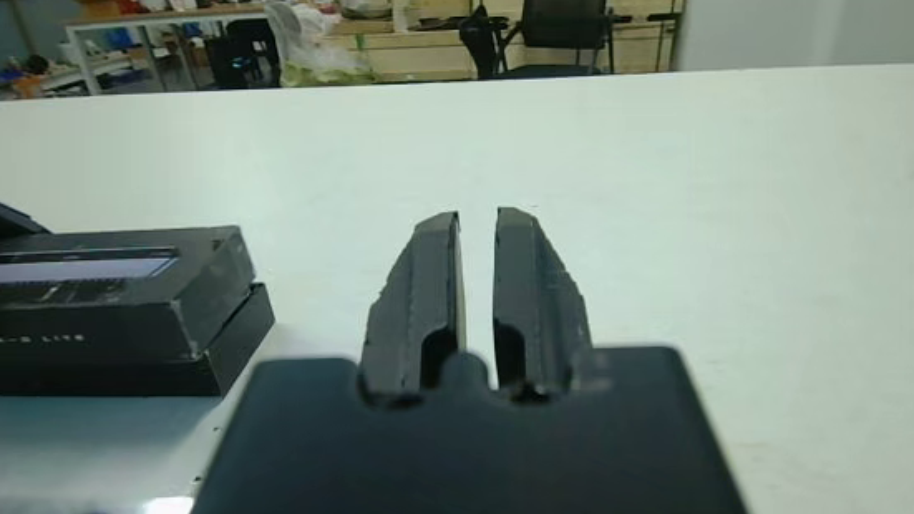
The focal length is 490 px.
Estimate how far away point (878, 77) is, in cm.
57.0
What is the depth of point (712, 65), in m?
2.452
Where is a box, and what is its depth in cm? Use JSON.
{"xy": [121, 362], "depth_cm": 17.4}
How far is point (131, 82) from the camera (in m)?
5.000
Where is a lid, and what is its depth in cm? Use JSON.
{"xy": [87, 284], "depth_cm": 17.1}
